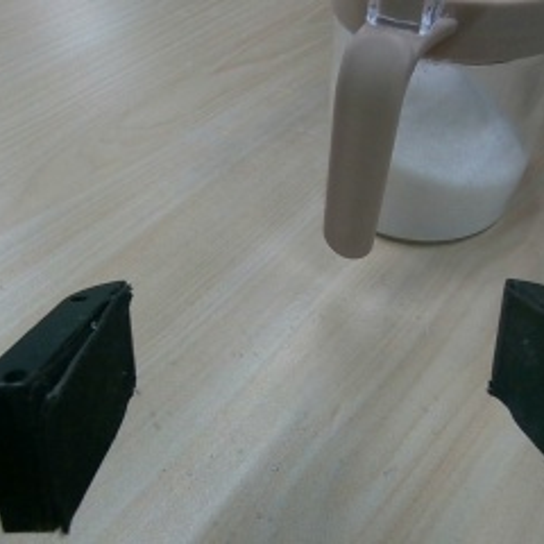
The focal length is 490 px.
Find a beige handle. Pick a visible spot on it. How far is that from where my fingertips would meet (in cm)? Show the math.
Where the fingertips would meet: at (318, 304), depth ≈ 11.4 cm
Beige handle: at (384, 51), depth ≈ 11.9 cm
Forward = object depth − fingertip depth = 11.9 − 11.4 = 0.5 cm
Right of the fingertips ≈ 1.7 cm
Down from the fingertips ≈ -6.1 cm
Distance = √(forward² + right² + down²) = √(0.5² + 1.7² + (-6.1)²) = 6.4 cm
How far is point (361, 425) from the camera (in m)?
0.151
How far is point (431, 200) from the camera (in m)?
0.178
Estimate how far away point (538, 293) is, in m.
0.086
